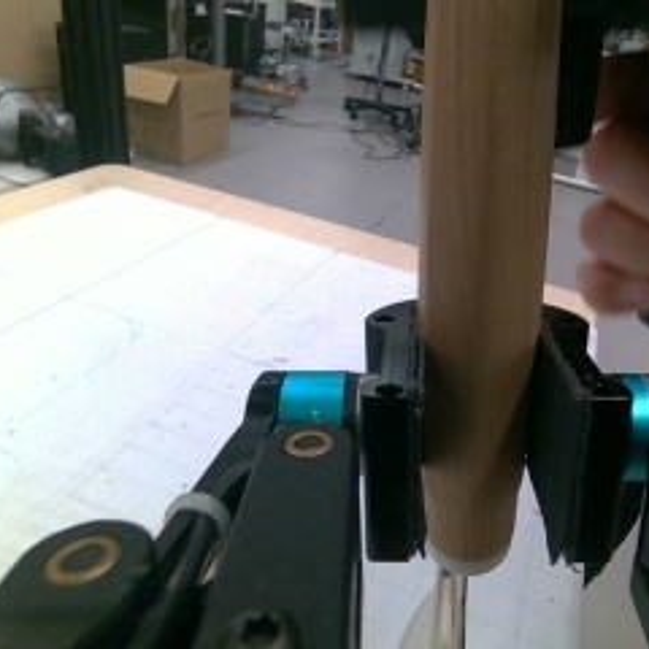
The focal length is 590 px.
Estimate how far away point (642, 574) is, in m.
0.078
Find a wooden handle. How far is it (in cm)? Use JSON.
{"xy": [490, 36], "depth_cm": 7.7}
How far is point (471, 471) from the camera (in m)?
0.097
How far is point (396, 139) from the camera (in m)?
3.485
